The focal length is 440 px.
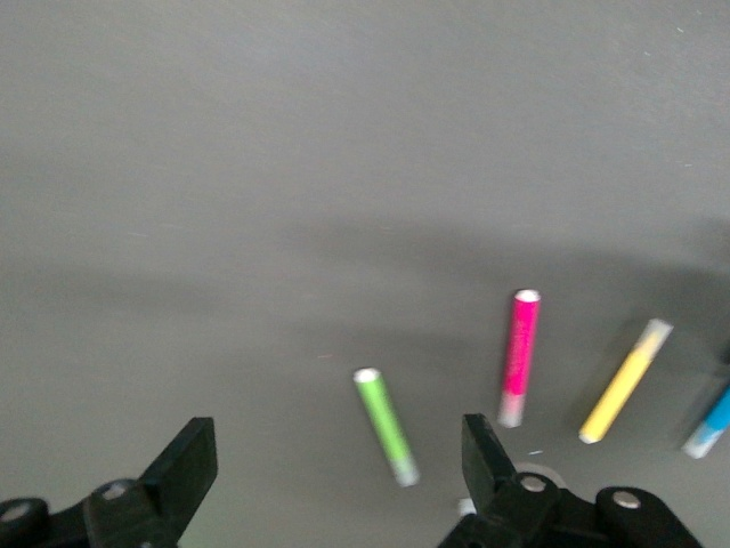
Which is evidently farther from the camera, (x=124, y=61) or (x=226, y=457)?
(x=226, y=457)

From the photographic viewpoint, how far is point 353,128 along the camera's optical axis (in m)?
0.31

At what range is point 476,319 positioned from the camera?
0.38m

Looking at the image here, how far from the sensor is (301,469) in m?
0.42

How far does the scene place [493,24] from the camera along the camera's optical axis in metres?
0.29

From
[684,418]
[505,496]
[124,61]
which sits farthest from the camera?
[684,418]

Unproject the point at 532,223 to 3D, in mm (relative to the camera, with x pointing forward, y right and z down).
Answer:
(346, 128, -44)

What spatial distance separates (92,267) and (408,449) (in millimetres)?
316

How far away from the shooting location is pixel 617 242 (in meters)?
0.35

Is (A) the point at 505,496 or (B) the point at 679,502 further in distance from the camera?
(B) the point at 679,502

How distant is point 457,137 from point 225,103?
16.6cm

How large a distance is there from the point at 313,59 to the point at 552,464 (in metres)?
0.42

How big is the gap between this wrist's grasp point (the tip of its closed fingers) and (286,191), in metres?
0.21

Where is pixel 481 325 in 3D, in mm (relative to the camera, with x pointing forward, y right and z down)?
(378, 97, 40)

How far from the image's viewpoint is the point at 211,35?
0.947ft

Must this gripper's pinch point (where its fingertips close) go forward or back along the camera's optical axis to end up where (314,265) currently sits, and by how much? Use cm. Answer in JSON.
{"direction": "forward", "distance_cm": 18.6}

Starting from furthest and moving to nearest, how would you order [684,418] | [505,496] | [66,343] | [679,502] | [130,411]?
[679,502], [684,418], [130,411], [66,343], [505,496]

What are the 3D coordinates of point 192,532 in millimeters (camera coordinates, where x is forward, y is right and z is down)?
(448, -180, 259)

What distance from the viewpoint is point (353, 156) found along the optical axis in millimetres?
321

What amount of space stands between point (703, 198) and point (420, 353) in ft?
0.84

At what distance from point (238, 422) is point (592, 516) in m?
0.35

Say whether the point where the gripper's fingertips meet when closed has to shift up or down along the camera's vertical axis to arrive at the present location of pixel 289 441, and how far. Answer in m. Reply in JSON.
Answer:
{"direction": "down", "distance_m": 0.089}

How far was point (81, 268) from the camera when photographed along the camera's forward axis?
13.47 inches

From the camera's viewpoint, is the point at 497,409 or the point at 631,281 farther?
the point at 497,409

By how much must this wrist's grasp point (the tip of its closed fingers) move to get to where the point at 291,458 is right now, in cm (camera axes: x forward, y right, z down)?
(25.5, -6.3, 10.9)

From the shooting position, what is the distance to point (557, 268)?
36.1cm

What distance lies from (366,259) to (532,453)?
0.26 metres
